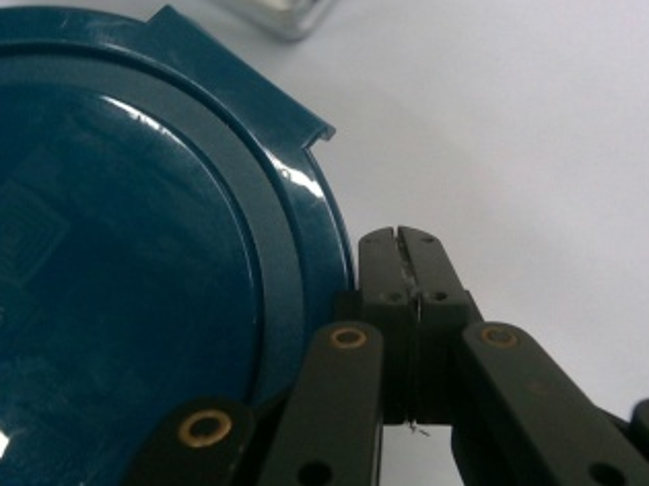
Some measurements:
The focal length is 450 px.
what is distance of the table @ (590, 118) to the camera
(in metres)
If something is missing from the image, reply "NOT_FOUND". Answer: Roughly 0.171 m.
Need the farther of pixel (483, 99) and pixel (1, 130) from the camera. Answer: Pixel (483, 99).
